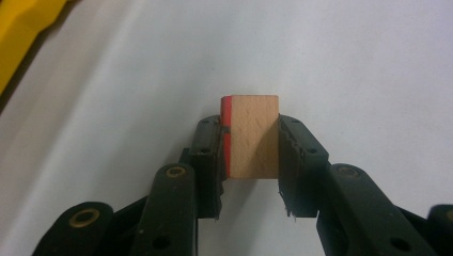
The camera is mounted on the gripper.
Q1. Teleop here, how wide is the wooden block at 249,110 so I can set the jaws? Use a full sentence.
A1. The span of the wooden block at 249,110 from edge to edge is 2.0 cm.

